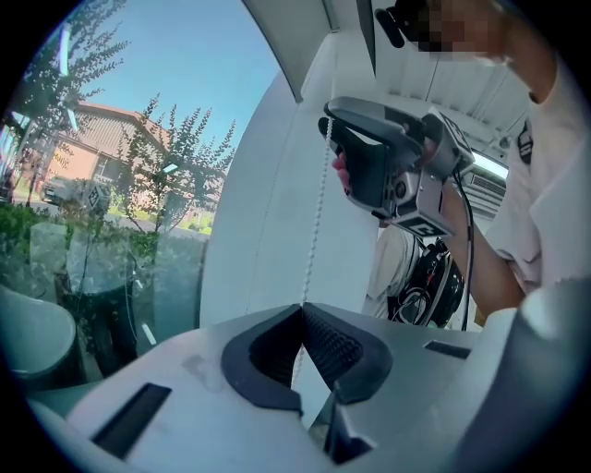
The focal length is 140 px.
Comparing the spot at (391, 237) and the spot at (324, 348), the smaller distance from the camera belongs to the spot at (324, 348).
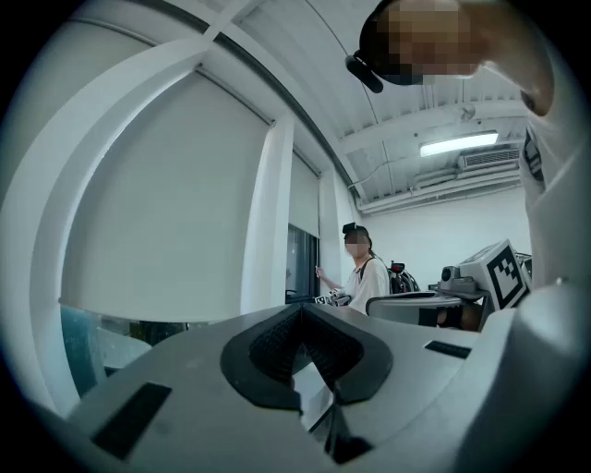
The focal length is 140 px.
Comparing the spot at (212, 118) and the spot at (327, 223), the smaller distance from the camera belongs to the spot at (212, 118).
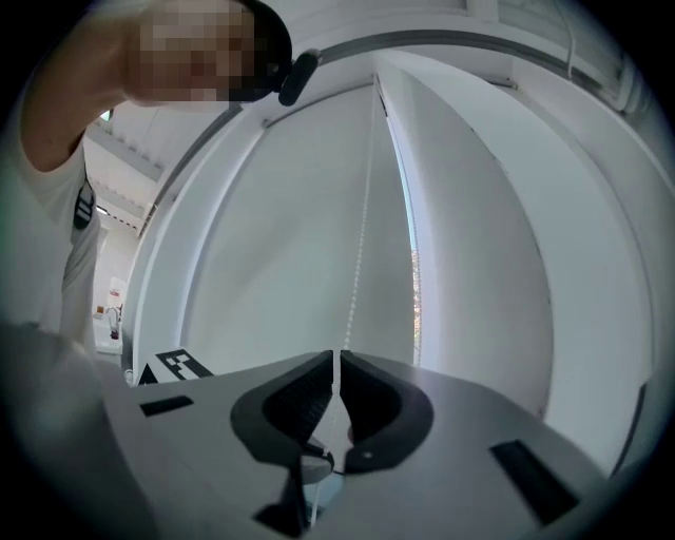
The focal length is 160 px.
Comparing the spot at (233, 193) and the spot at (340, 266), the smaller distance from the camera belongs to the spot at (340, 266).
